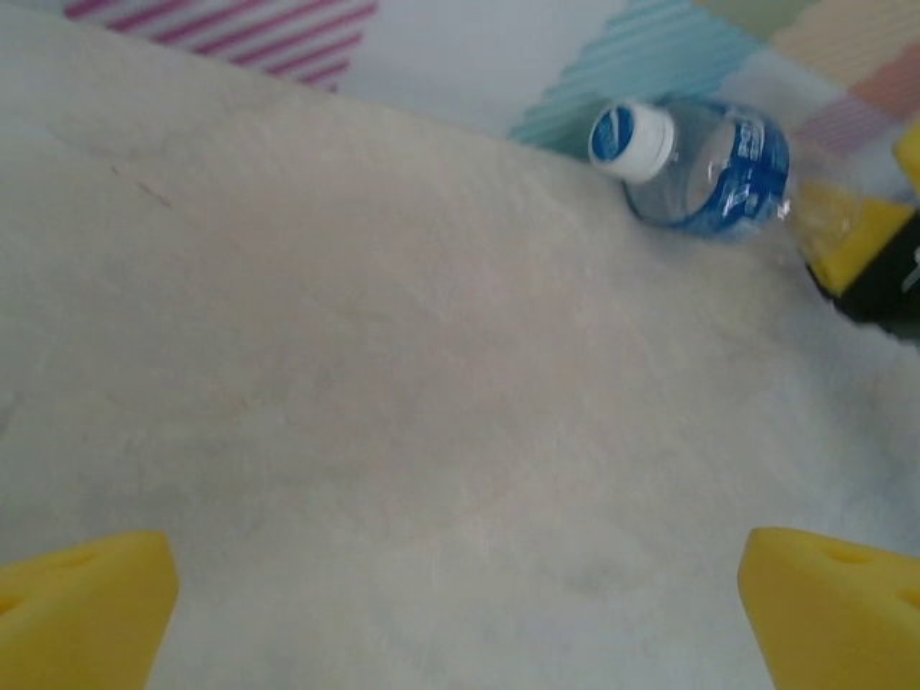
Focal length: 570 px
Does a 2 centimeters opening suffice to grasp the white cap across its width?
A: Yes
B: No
B
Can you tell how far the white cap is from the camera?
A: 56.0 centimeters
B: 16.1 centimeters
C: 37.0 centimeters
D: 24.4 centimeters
D
